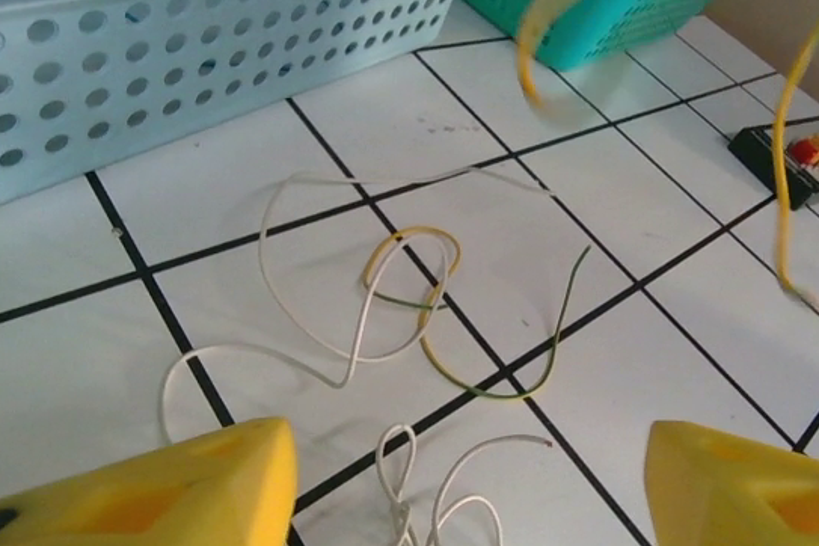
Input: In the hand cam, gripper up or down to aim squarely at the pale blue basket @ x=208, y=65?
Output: up
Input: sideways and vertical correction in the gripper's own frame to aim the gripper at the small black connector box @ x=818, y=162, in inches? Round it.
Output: right by 10 in; down by 3 in
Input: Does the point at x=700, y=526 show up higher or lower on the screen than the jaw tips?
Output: lower
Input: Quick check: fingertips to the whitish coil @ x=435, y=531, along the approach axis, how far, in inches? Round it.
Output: 2 in
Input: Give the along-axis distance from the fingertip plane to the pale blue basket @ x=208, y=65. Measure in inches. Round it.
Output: 7 in
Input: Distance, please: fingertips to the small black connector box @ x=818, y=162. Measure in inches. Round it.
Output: 17 in
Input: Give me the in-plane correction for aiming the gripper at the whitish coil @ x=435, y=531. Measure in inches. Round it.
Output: left by 0 in; down by 4 in
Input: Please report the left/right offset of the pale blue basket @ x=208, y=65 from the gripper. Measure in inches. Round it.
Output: left by 4 in
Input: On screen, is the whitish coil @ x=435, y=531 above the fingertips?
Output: no
